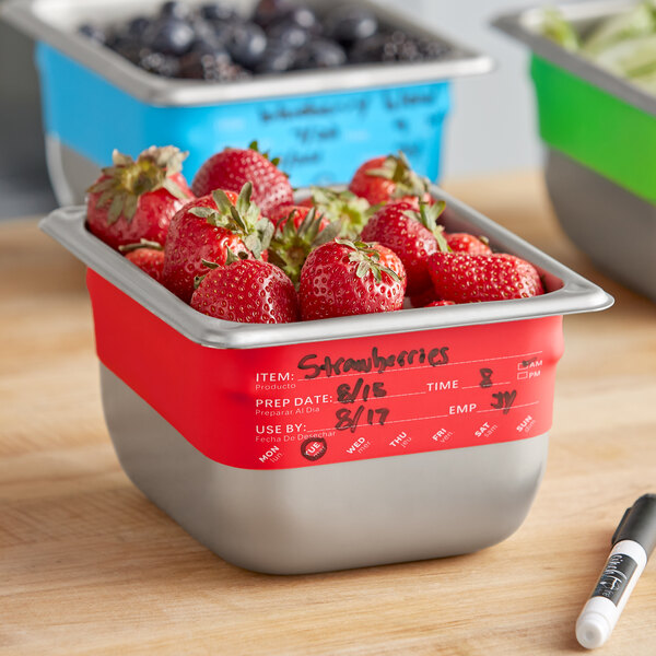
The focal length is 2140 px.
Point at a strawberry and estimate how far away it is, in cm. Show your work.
Pixel: (212, 236)
Edges: (162, 274), (255, 205)
Span in pixels = sqrt((255 - 162)^2 + (274 - 205)^2) = 116 px
Actual span ≈ 4.6 cm
Depth = focal length * actual span / span in pixels = 2140 * 4.6 / 116 = 84.9 cm
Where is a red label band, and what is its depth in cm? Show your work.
Pixel: (334, 386)
Edges: (101, 360), (550, 396)
Span in pixels = sqrt((550 - 101)^2 + (396 - 360)^2) = 450 px
Actual span ≈ 17.1 cm
Depth = focal length * actual span / span in pixels = 2140 * 17.1 / 450 = 81.3 cm
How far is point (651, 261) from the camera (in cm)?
116.2
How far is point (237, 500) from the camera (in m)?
0.82
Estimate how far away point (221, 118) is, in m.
1.14
